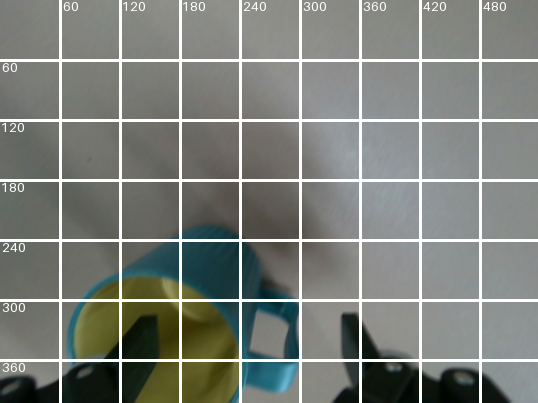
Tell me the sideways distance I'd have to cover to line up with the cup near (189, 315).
Left: 4.6cm.
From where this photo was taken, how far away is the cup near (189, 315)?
23.0cm.
